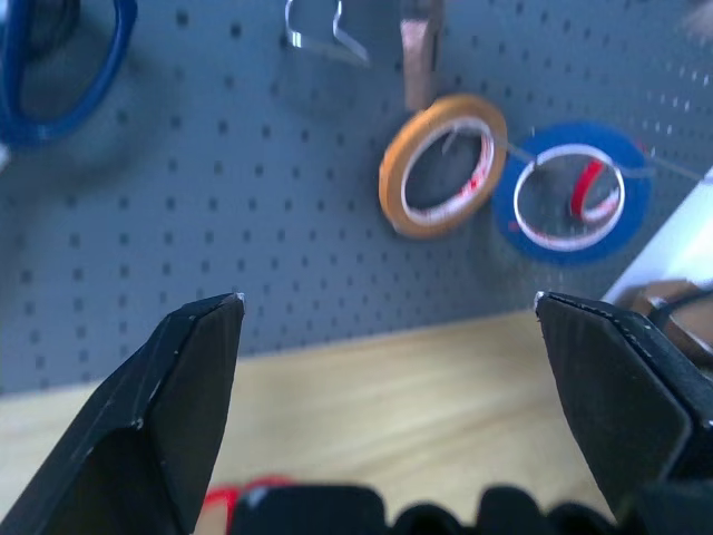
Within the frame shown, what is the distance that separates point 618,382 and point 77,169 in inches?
9.35

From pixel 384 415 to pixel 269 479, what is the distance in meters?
0.11

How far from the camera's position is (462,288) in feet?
1.45

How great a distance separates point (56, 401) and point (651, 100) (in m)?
0.52

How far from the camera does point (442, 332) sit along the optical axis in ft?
1.53

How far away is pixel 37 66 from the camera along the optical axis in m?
0.18

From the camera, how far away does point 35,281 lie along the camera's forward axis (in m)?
0.24

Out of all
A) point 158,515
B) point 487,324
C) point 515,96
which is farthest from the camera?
point 487,324

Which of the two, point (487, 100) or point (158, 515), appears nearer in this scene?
point (158, 515)

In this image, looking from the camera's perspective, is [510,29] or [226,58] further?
[510,29]

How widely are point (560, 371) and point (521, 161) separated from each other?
26.4cm

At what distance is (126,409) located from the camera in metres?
0.06

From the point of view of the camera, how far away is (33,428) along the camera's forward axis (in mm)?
285

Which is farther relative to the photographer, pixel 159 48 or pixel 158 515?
pixel 159 48

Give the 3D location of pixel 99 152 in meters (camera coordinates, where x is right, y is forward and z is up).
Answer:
(-0.124, 0.211, 0.057)

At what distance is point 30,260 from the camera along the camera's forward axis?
0.23 m

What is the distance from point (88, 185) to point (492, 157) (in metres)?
0.25

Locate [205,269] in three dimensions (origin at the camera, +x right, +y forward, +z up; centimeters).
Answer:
(-9.8, 28.7, 0.1)

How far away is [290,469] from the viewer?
0.31 meters

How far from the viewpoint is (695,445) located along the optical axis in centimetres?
6.1

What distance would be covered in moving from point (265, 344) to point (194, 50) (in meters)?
0.23

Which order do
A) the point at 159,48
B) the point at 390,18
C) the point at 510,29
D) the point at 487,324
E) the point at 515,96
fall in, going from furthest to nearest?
the point at 487,324 → the point at 515,96 → the point at 510,29 → the point at 390,18 → the point at 159,48

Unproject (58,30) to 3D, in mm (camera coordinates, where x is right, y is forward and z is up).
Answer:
(-107, 156, 86)
